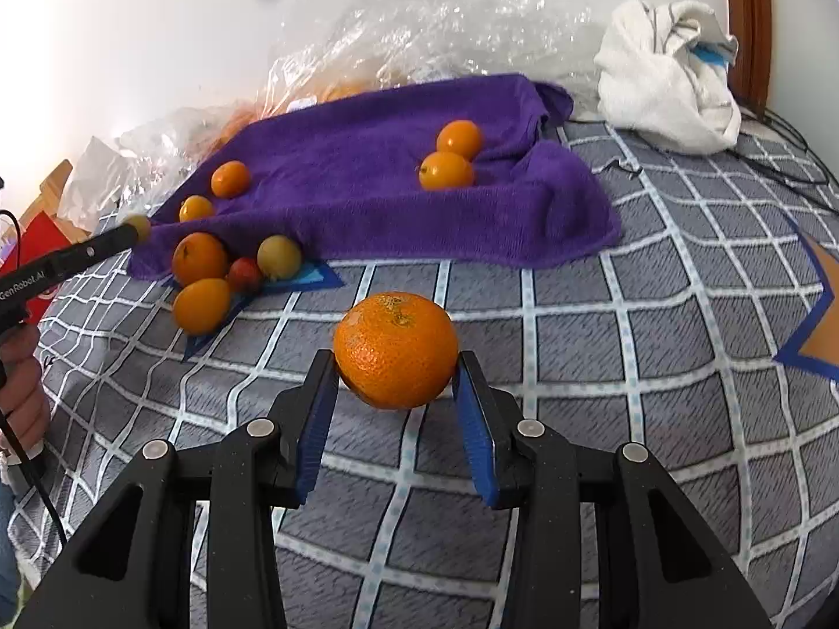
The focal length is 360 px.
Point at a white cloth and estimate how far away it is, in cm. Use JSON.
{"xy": [664, 58], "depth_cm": 17.5}
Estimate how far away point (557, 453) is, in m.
0.066
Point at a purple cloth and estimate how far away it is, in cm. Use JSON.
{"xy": [335, 171], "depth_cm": 29.7}
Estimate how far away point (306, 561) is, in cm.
9.4
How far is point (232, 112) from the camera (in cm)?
44.2
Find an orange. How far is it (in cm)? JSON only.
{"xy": [396, 346], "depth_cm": 10.3}
